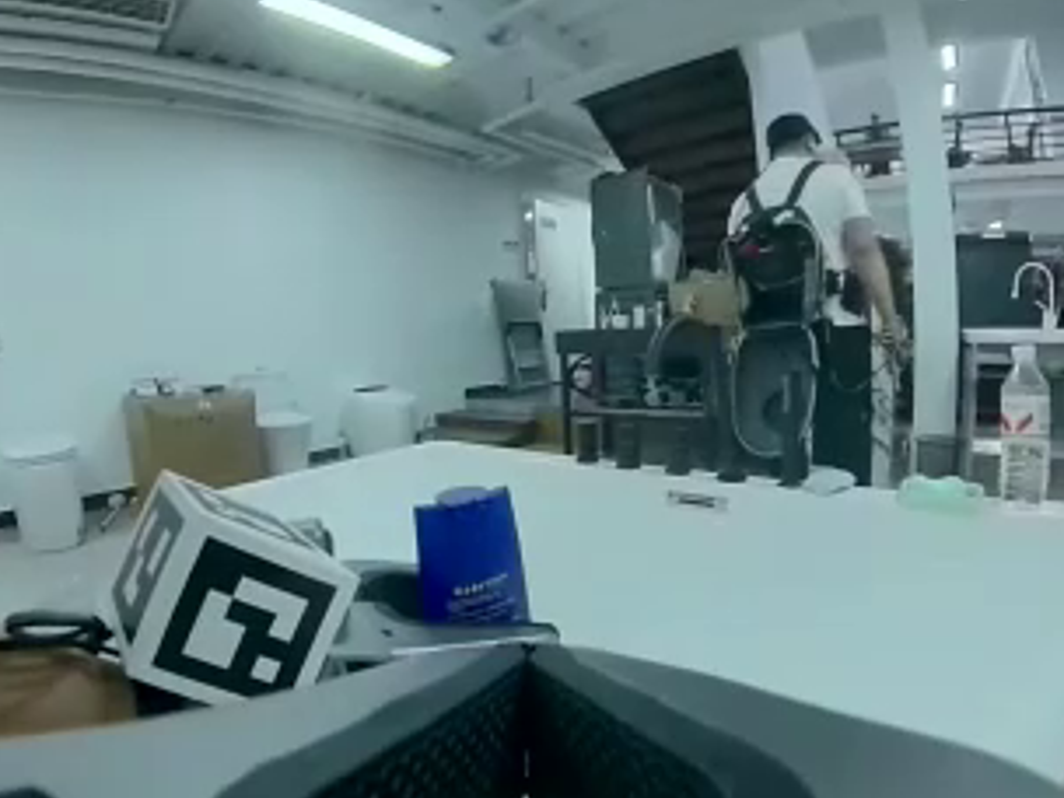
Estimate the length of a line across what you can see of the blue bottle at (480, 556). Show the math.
True span ≈ 5.2 cm
Edge pixels: (419, 559), (521, 555)
Apparent span = √((521 - 419)² + (559 - 555)²) = 102 px
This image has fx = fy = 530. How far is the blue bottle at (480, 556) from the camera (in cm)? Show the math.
Distance = focal length × true span / apparent span = 530 × 5.2 / 102 = 27.0 cm
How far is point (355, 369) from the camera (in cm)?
388.2
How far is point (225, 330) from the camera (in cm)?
315.2
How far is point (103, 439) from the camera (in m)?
2.614
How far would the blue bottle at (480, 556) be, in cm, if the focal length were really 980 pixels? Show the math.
Distance = focal length × true span / apparent span = 980 × 5.2 / 102 = 50.0 cm
